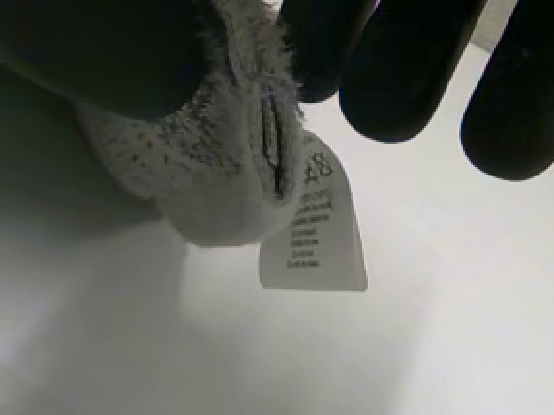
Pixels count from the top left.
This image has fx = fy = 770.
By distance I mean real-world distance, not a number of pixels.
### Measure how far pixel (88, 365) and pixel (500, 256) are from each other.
Close to 21.4 cm.

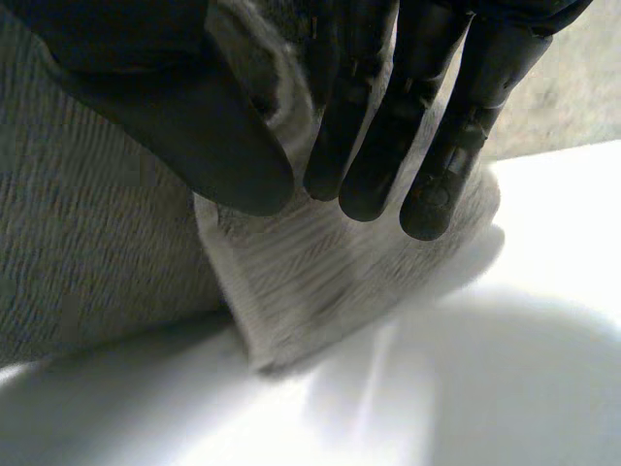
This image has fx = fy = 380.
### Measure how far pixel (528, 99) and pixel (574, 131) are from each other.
Close to 7.3 cm.

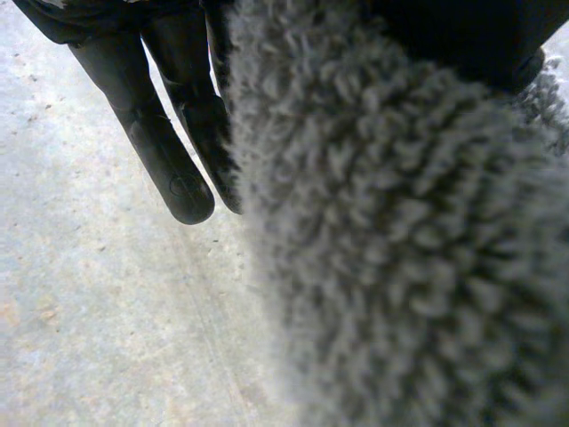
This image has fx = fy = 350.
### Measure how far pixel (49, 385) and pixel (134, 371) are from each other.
Close to 13.6 cm.

